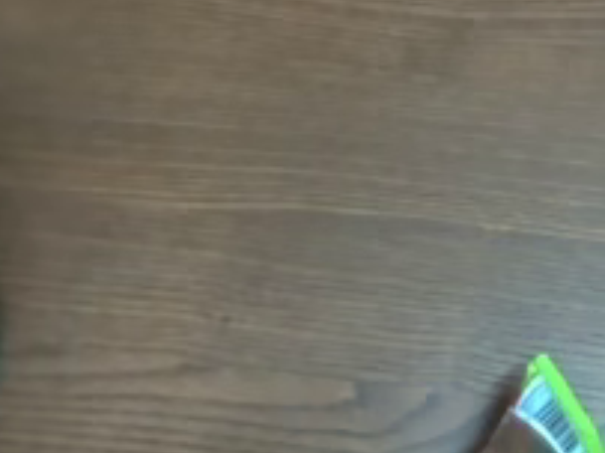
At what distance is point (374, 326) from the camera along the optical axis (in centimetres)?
48.9

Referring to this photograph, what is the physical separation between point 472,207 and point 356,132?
0.245 ft

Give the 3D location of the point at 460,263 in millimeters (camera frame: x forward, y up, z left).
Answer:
(496, -19, -82)

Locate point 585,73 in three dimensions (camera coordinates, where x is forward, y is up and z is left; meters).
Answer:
(0.526, 0.085, -0.156)

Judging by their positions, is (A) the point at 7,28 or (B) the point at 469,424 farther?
(A) the point at 7,28

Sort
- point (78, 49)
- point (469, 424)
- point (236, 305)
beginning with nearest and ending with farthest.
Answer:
point (469, 424) < point (236, 305) < point (78, 49)

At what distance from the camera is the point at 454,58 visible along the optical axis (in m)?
0.54

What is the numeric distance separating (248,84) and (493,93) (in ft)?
0.43

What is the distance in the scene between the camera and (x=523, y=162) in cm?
51.2

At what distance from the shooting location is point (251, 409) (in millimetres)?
482

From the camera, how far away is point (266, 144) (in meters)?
0.53

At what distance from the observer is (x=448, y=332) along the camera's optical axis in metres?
0.48

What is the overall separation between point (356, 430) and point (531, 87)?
0.21 metres

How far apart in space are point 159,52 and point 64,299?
14.5 centimetres

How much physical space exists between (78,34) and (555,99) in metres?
0.26

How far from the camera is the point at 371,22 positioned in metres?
0.55

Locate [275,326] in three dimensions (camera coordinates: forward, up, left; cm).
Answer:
(49.6, -5.1, 1.2)

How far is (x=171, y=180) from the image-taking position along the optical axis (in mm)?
532

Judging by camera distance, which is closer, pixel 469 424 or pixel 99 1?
pixel 469 424

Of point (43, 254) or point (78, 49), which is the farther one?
point (78, 49)

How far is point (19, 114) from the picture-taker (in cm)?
55.7

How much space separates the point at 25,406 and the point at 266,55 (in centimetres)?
22.2

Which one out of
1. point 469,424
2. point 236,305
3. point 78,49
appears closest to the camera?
point 469,424
